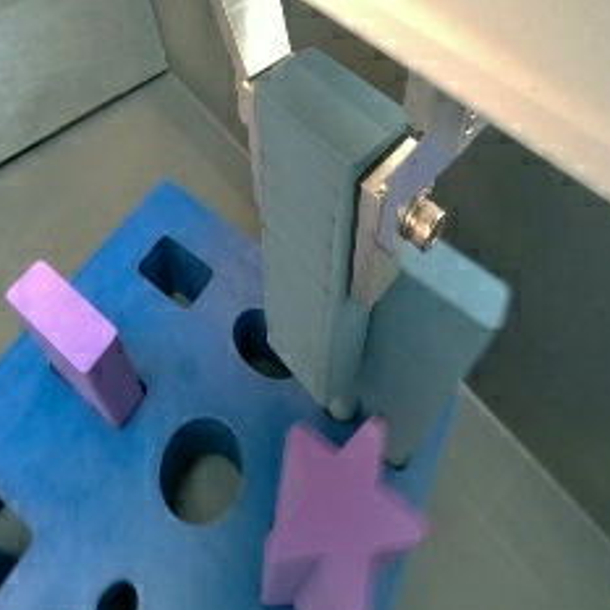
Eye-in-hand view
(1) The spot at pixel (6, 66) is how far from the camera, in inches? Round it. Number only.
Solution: 14
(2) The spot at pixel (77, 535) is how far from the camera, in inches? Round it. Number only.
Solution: 8
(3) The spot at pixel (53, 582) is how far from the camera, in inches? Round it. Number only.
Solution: 7
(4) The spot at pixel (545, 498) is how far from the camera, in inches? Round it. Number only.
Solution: 11
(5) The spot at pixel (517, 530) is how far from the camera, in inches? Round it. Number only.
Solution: 11
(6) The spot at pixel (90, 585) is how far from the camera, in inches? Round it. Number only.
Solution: 7
